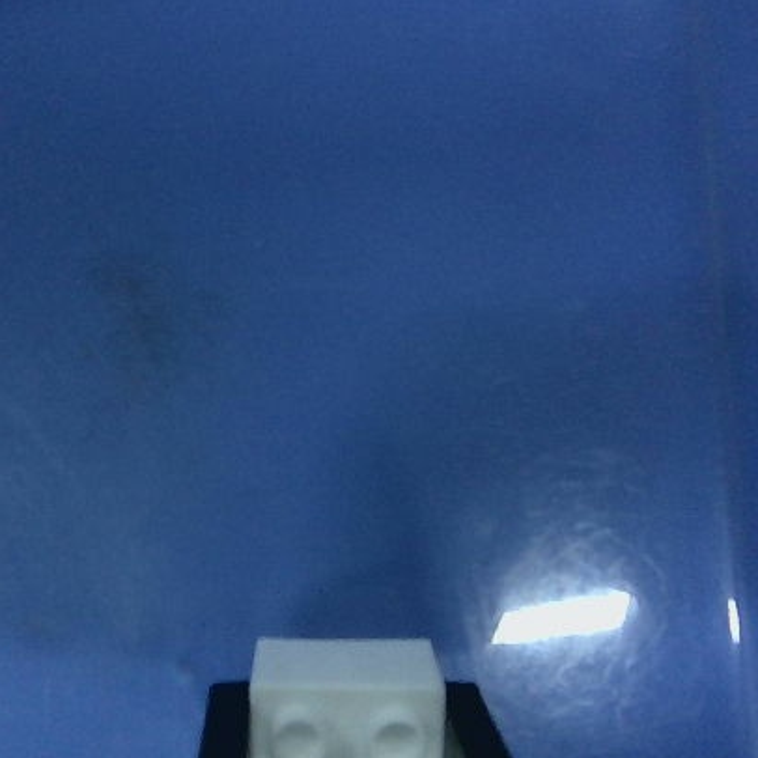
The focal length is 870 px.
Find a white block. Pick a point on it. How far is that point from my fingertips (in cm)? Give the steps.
Where the fingertips would meet: at (352, 728), depth ≈ 16.0 cm
White block: at (348, 714), depth ≈ 13.7 cm
Ahead = object depth − fingertip depth = 13.7 − 16.0 = -2.3 cm
Right of the fingertips ≈ -0.2 cm
Down from the fingertips ≈ -1.1 cm
Total distance = √(ahead² + right² + down²) = √((-2.3)² + (-0.2)² + (-1.1)²) = 2.6 cm
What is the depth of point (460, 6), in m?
0.160
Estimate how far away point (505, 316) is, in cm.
16.7
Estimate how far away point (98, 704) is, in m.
0.176
